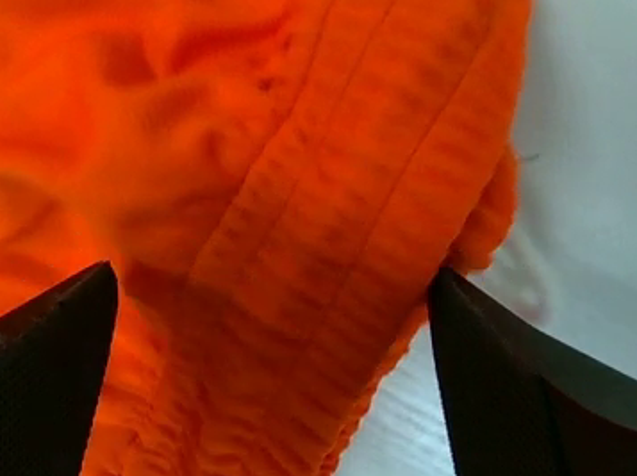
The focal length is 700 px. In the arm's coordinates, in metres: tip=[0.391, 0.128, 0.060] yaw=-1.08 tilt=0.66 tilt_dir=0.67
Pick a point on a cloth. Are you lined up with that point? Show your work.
Cloth: pixel (181, 25)
Spot straight below the gripper: (270, 280)
Error right in the image ≈ -0.025 m
Error up in the image ≈ 0.053 m
Image right, in the arm's axes = (cos(yaw), sin(yaw)) = (cos(-1.08), sin(-1.08)) = (0.471, -0.882)
Image up, in the arm's axes = (-sin(yaw), cos(yaw)) = (0.882, 0.471)
Move = error right × image right + error up × image up = -0.025 × (0.471, -0.882) + 0.053 × (0.882, 0.471) = (0.035, 0.047) m
Target = tip + move = (0.391, 0.128) + (0.035, 0.047) = (0.426, 0.175) m
Distance to move = √(0.035² + 0.047²) = 0.059 m
Lined up (within 0.02 m)? 0.059 ≥ 0.02, so no
